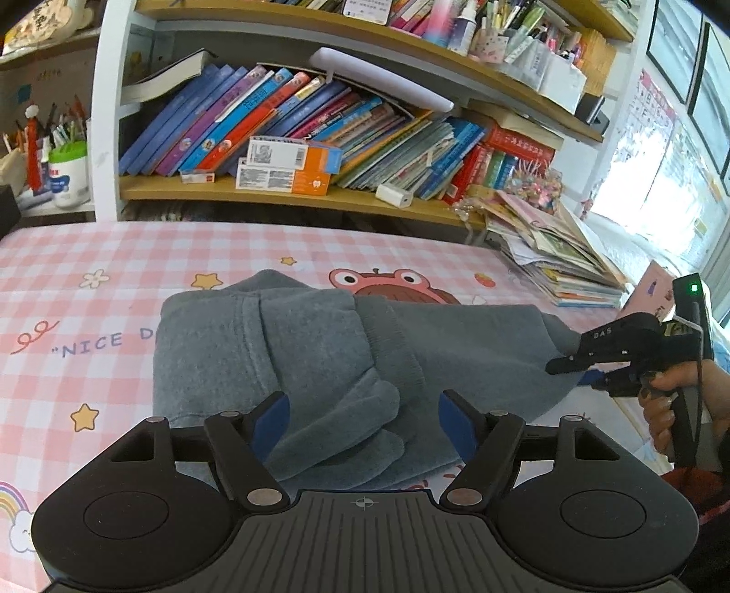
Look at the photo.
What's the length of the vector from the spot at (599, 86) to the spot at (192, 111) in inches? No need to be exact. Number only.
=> 32
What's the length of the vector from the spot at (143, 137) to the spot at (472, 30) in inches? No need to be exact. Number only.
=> 22
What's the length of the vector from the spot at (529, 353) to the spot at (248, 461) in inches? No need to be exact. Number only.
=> 13
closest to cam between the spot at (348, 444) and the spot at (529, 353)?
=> spot at (348, 444)
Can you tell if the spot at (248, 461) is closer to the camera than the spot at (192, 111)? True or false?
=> True
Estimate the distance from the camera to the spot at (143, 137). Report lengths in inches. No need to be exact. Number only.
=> 16
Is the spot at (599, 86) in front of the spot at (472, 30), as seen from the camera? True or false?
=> False
